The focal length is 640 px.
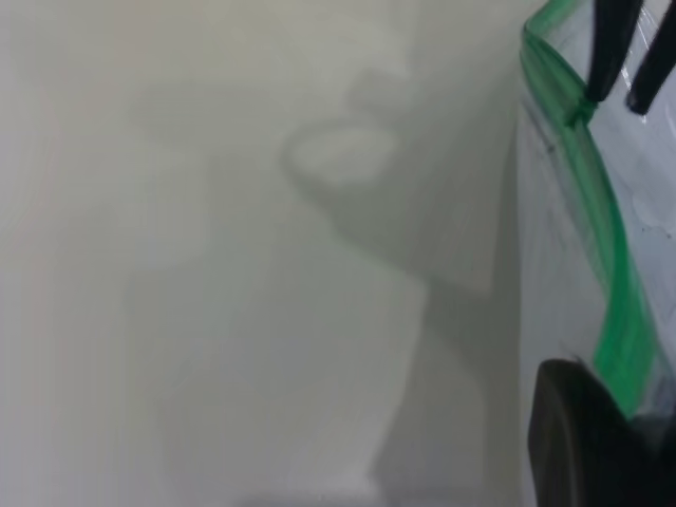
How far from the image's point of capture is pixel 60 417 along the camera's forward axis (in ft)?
0.867

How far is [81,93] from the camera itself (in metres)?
0.324

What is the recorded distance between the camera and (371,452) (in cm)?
26.4

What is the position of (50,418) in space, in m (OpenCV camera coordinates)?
(-0.119, 0.064, 0.264)

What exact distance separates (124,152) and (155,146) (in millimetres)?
15

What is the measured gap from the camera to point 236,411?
26.8cm

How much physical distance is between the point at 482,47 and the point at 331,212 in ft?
0.413

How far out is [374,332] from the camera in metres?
0.284

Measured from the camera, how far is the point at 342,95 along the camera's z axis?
331mm

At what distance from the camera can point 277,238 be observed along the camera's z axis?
299mm

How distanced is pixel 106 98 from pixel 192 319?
0.125m

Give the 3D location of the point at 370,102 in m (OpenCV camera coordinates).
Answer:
(0.013, -0.081, 0.329)

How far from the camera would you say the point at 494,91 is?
1.092ft

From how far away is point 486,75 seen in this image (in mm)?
337

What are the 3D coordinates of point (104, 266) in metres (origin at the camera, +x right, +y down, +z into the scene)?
(-0.107, 0.002, 0.290)

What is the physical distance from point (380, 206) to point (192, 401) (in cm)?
12.3

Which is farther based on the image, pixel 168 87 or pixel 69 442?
pixel 168 87

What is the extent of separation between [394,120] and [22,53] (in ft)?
0.630

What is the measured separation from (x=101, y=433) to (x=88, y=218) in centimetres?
9.9
